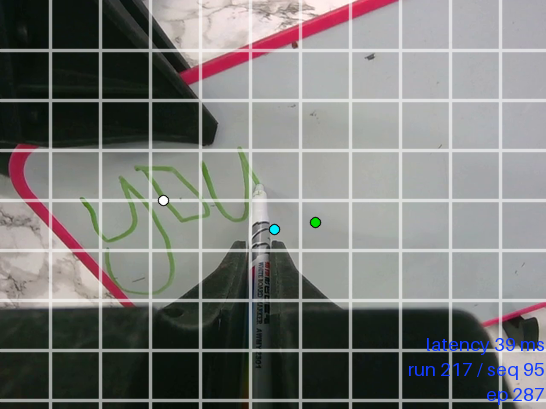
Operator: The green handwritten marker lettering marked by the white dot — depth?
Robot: Looks like 18.3cm.
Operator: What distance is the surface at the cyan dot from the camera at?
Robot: It's about 20.5cm away.
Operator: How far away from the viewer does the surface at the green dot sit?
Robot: It's about 20.6cm away.
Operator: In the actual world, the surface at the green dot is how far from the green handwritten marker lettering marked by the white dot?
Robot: Somewhere around 9.0cm.
